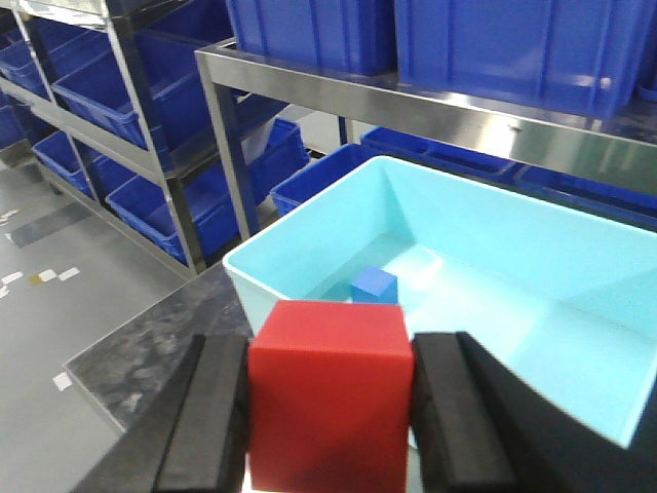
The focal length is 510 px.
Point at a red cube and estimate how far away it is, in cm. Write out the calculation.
Position in the image: (329, 385)
Endpoints: (252, 396), (410, 396)
Size in pixels = 410 − 252 = 158 px
Physical size ≈ 3.3 cm
Depth = focal length × physical size / size in pixels = 510 × 3.3 / 158 = 10.7 cm
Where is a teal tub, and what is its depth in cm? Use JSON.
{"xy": [309, 252], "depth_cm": 50.9}
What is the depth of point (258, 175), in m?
1.675
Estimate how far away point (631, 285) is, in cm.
43.0
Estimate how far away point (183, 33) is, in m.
1.557
